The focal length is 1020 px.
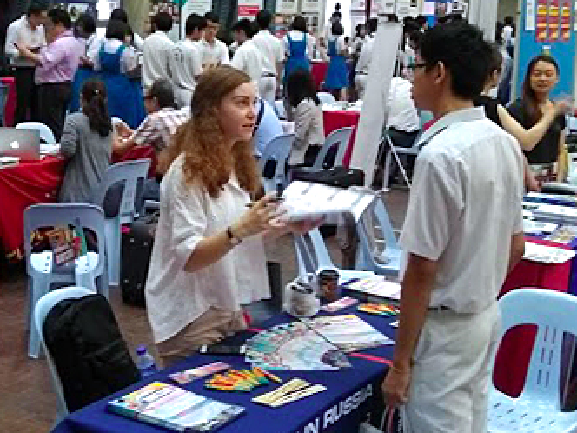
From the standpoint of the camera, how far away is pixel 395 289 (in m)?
3.37

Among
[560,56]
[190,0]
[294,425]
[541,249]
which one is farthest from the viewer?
[190,0]

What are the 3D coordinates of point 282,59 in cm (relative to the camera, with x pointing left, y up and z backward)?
(7, 183, -1190)

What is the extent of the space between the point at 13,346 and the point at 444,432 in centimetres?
299

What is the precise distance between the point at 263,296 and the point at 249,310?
0.06 metres

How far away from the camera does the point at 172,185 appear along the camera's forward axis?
9.17ft

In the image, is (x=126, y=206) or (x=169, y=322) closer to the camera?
(x=169, y=322)

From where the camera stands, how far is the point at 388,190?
30.3ft

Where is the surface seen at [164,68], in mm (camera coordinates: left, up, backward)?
(1179, 1402, -9661)

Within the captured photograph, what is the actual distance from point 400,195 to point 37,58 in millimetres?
3814

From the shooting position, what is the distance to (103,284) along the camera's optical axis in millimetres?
5082

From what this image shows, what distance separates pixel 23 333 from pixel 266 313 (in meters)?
2.36

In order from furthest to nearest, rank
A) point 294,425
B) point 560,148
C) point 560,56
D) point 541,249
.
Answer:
point 560,56 > point 560,148 > point 541,249 > point 294,425

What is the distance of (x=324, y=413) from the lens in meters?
2.39

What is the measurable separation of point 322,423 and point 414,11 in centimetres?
1853

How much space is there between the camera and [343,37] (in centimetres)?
1569

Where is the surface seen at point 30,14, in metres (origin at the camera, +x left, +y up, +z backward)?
(2.61, 2.04, -10.31)

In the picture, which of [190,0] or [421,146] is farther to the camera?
[190,0]

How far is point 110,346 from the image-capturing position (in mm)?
2701

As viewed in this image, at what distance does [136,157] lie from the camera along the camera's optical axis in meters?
6.66

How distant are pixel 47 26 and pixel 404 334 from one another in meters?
8.98

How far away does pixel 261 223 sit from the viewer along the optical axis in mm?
2660

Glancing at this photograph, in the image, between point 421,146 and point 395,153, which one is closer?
point 421,146
